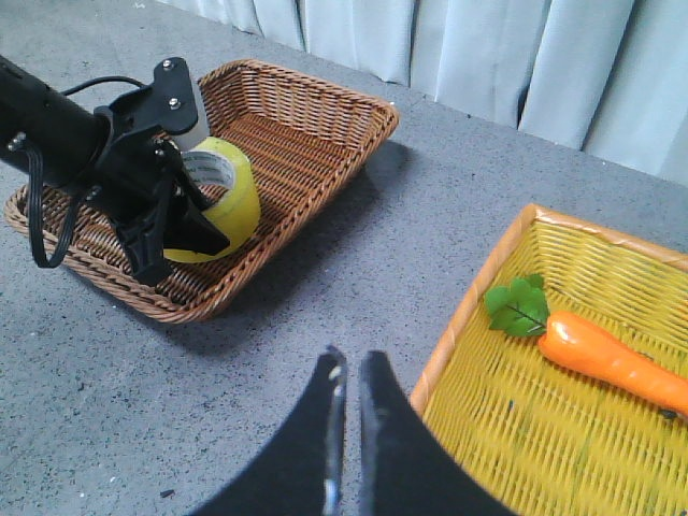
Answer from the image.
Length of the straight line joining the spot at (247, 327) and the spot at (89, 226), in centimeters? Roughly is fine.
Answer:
20 centimeters
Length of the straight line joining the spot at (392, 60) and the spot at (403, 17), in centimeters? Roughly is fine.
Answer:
6 centimeters
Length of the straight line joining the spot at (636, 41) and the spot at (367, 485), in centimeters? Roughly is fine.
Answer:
59 centimeters
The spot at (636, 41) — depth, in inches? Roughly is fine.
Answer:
21 inches
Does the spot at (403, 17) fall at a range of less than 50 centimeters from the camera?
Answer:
No
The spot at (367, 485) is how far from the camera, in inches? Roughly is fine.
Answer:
3 inches
